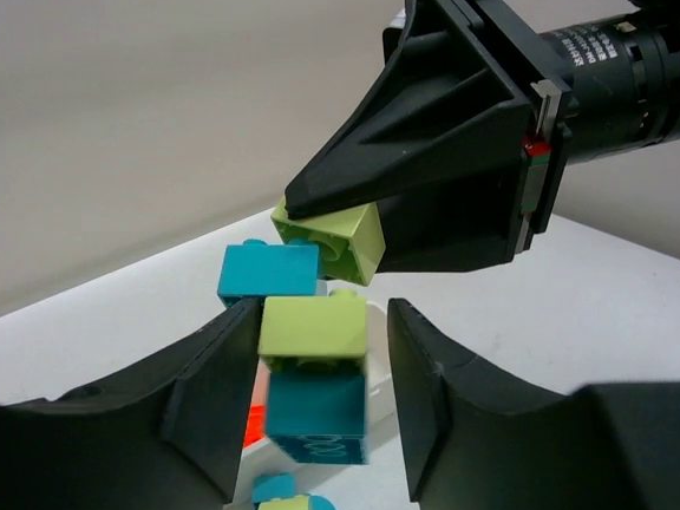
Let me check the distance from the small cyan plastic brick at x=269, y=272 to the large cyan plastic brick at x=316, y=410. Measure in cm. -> 4.6
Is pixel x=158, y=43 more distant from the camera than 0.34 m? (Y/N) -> Y.
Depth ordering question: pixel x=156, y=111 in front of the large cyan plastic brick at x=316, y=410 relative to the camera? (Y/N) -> N.
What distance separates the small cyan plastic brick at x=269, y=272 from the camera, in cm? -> 15.0
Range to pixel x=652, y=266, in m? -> 0.586
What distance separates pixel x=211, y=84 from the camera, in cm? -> 67.8
